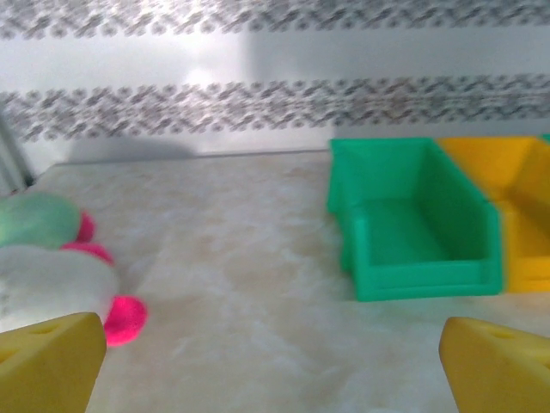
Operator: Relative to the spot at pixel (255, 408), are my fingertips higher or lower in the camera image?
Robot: higher
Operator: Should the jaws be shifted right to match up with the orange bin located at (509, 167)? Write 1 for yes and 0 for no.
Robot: 1
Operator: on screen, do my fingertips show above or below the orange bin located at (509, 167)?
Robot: below
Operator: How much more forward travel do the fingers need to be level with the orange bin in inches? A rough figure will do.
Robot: 12 in
